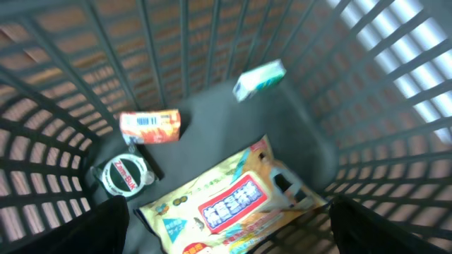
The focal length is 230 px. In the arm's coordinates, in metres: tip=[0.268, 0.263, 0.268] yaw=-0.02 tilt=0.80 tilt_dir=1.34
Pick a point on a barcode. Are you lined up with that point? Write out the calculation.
Barcode: at (143, 121)
Spot straight below the gripper: (191, 204)
Error right in the image: about -0.068 m
Error up in the image: about 0.101 m
Image right, in the arm's axes = (cos(yaw), sin(yaw)) = (cos(-0.02), sin(-0.02)) = (1.000, -0.020)
Image up, in the arm's axes = (-sin(yaw), cos(yaw)) = (0.020, 1.000)
Move = error right * image right + error up * image up = -0.068 * (1.000, -0.020) + 0.101 * (0.020, 1.000) = (-0.066, 0.102) m
Goal = tip + move = (0.268, 0.263) + (-0.066, 0.102) = (0.202, 0.365) m
Distance to move = sqrt((-0.066)^2 + 0.102^2) = 0.121 m
Lined up (within 0.02 m)? 0.121 >= 0.02, so no
